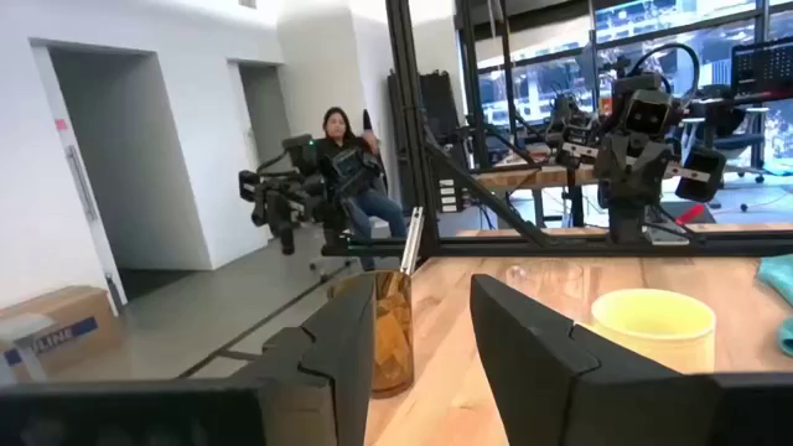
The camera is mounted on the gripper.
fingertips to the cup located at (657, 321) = Right: 221mm; down: 149mm; forward: 205mm
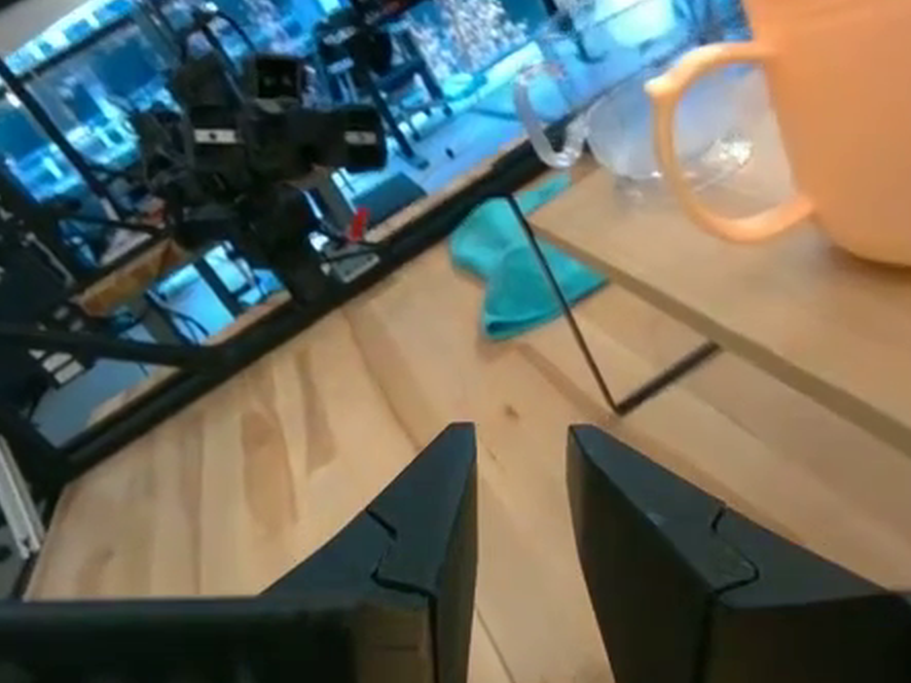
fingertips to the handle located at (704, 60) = Right: 50mm; up: 63mm; forward: 93mm
